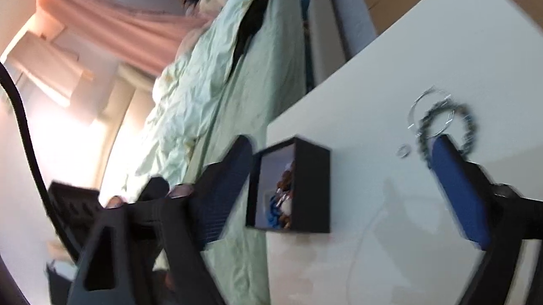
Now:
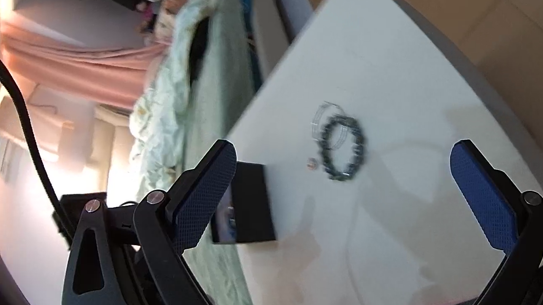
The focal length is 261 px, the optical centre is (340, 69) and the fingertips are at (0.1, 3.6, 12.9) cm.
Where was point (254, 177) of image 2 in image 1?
[321, 160]
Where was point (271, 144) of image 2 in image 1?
[345, 127]
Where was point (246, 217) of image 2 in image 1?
[303, 203]
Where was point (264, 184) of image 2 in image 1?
[328, 170]
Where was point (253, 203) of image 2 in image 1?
[314, 188]
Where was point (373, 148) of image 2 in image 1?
[486, 138]
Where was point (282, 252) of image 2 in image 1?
[334, 247]
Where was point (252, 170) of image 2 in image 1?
[318, 153]
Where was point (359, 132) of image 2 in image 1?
[471, 120]
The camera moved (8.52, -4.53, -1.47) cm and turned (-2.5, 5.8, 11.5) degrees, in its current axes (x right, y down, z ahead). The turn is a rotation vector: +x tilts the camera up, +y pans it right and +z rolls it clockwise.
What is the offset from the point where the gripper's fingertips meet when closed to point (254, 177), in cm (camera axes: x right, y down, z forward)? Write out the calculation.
Match in image 1: (321, 160)
Lens distortion: too large to triangulate
Estimated depth ≈ 33.0 cm
Right of the camera ≈ -12.0 cm
Down from the camera ≈ 15.2 cm
Offset = (right, down, depth) - fingertips = (-12.0, 15.2, 33.0) - (0.1, 3.6, 12.9) = (-12.1, 11.6, 20.1) cm
Is that point where the fingertips would close? no
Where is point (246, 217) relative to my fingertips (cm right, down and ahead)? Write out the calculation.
Match in image 1: (303, 203)
Lens distortion: too large to triangulate
Estimated depth ≈ 28.1 cm
Right of the camera ≈ -12.1 cm
Down from the camera ≈ 19.2 cm
Offset = (right, down, depth) - fingertips = (-12.1, 19.2, 28.1) - (0.1, 3.6, 12.9) = (-12.2, 15.6, 15.2) cm
Is that point where the fingertips would close? no
